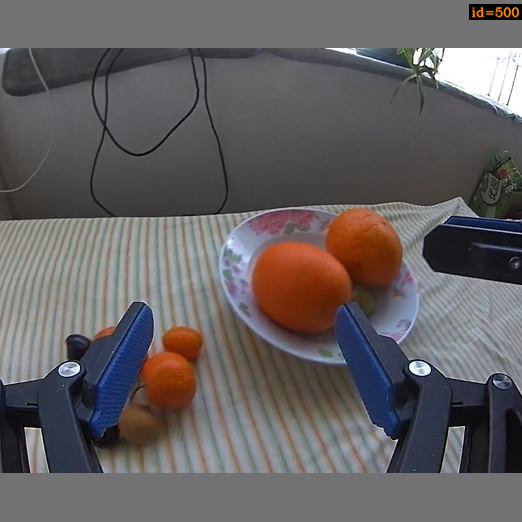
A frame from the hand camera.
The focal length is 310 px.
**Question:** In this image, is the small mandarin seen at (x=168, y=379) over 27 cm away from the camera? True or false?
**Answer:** False

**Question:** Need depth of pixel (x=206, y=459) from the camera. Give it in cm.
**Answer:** About 16.2 cm

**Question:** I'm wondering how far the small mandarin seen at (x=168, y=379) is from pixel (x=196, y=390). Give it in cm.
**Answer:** About 2.2 cm

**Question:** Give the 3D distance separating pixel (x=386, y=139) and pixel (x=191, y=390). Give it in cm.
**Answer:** About 59.1 cm

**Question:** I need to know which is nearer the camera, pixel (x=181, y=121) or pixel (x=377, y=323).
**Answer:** Pixel (x=377, y=323)

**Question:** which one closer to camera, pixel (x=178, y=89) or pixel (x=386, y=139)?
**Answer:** Pixel (x=178, y=89)

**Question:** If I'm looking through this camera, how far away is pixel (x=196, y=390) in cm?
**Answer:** About 18.3 cm

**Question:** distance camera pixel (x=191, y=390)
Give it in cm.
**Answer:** About 17.8 cm

